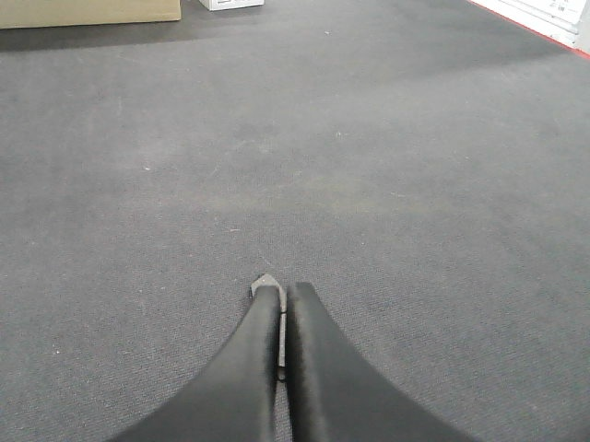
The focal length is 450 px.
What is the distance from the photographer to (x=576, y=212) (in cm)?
54.4

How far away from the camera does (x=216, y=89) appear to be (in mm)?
758

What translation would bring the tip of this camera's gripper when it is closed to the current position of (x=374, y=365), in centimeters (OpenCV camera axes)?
(7.5, 10.8, 26.2)

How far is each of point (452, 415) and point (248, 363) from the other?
336mm

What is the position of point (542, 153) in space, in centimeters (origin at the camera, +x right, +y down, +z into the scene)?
(36.1, -6.6, 64.1)

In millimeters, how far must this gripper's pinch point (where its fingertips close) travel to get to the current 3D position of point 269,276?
319

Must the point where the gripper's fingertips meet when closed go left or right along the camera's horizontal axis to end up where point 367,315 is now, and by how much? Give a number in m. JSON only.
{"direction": "right", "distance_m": 0.076}

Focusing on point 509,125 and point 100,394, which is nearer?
point 100,394

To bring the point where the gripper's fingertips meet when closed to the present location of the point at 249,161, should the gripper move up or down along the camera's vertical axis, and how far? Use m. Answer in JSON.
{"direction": "up", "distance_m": 0.082}

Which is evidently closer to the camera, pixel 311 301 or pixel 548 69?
pixel 311 301

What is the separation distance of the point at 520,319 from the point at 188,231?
339 mm

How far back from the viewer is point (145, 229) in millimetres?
493

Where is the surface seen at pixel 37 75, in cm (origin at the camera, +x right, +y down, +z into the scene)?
(-41.8, -21.3, 77.5)

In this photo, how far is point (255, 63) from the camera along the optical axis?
849mm

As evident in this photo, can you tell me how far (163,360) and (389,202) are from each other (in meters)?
0.311

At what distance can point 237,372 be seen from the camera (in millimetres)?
76

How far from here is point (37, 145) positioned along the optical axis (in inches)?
24.11

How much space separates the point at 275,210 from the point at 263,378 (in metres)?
0.452

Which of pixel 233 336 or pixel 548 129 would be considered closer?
pixel 233 336

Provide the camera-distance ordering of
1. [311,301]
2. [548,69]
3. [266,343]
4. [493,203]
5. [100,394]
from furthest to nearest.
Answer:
[548,69]
[493,203]
[100,394]
[311,301]
[266,343]

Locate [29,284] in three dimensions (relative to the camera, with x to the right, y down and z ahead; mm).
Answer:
(-240, 79, 431)

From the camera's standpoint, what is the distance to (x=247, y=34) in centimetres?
95.8

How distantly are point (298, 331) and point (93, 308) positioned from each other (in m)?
0.371

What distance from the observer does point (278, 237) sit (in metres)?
0.493

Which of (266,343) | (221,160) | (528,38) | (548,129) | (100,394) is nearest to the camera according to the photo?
(266,343)

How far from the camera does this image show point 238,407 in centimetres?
6.5

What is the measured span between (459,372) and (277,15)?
898mm
